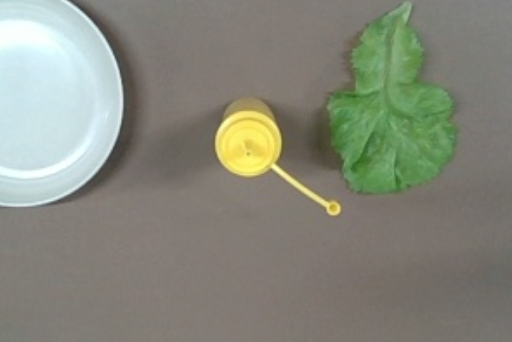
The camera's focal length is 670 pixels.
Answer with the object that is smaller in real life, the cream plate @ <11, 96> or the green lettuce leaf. The green lettuce leaf
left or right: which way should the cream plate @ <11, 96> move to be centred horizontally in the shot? Right
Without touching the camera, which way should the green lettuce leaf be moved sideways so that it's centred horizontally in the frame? Left
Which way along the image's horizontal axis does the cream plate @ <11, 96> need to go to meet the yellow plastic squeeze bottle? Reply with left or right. Right
